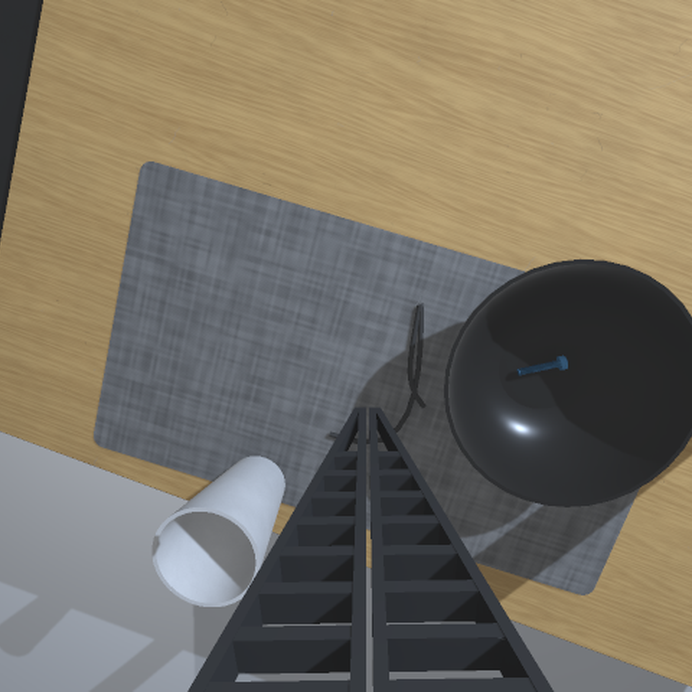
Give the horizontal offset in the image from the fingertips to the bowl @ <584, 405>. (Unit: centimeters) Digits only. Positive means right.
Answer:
+18.3
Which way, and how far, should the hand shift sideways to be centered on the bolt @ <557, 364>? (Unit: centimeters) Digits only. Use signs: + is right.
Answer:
+15.6
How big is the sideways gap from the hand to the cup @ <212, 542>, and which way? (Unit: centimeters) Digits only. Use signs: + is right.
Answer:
-12.6
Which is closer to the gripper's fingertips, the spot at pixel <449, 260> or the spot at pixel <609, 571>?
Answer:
spot at pixel <449, 260>
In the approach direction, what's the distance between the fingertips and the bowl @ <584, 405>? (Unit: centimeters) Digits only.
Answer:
18.6
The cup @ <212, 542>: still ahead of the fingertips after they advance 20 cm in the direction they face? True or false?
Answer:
false
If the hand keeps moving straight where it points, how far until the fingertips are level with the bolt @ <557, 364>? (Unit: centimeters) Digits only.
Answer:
19.0
